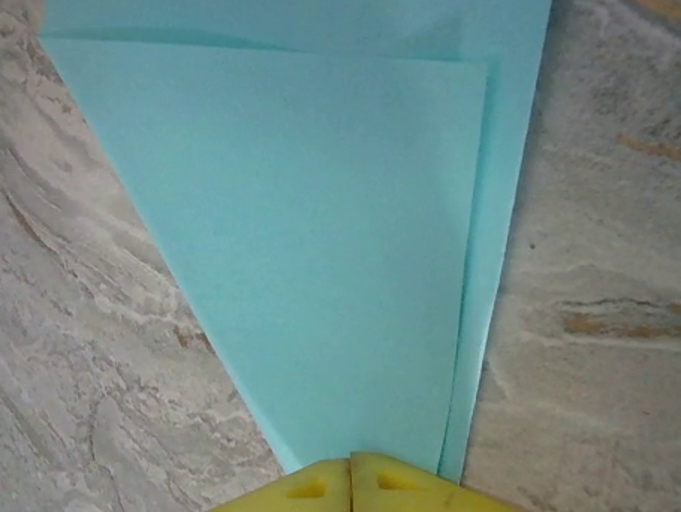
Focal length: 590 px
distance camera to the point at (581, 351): 0.071 metres.
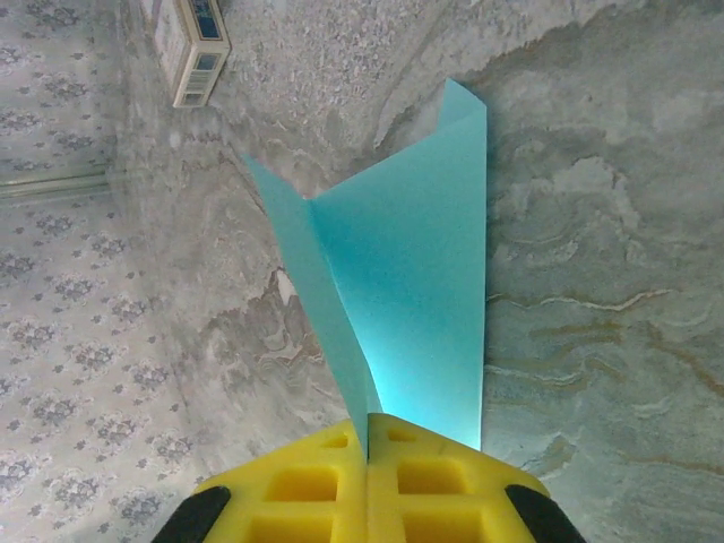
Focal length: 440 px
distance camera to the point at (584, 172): 0.088 metres.
